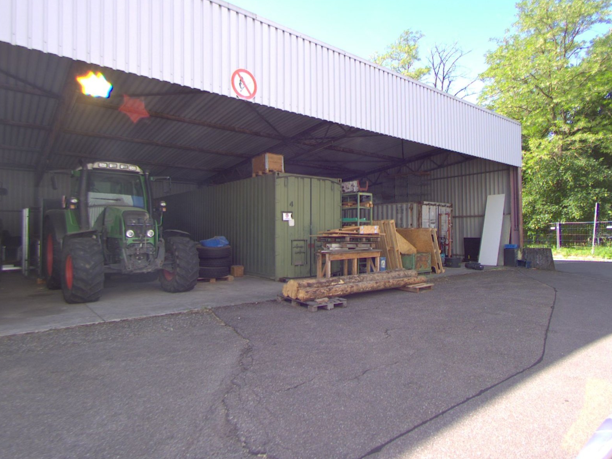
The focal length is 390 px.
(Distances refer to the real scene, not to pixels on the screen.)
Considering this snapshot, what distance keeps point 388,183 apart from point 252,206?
11434 mm

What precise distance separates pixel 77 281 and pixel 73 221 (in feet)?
8.50

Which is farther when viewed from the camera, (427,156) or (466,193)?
(427,156)

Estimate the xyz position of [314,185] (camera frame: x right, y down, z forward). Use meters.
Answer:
(0.23, -1.21, 11.13)

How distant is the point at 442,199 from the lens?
1843 centimetres

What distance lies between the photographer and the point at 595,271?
13848mm

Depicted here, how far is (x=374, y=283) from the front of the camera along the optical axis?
320 inches

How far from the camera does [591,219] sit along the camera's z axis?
80.7 feet

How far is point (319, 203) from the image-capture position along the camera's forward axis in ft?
37.2

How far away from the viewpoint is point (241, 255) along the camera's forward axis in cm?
1172

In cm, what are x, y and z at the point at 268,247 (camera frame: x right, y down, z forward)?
(-102, 47, 1059)

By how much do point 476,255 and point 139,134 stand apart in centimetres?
1460

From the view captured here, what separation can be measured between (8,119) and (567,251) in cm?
2740

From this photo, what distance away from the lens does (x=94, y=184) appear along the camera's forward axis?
8994 millimetres

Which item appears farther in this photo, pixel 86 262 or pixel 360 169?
pixel 360 169

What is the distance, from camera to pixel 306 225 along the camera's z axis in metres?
11.0

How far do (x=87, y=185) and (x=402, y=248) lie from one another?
8.74 meters

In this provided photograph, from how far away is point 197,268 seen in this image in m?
8.66

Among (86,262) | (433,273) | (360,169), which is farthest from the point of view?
(360,169)

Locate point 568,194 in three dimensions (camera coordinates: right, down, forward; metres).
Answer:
(16.61, -2.13, 24.29)

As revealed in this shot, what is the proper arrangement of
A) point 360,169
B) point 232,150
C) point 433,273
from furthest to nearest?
1. point 360,169
2. point 232,150
3. point 433,273

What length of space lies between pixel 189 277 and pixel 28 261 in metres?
8.22

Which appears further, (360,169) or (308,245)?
(360,169)
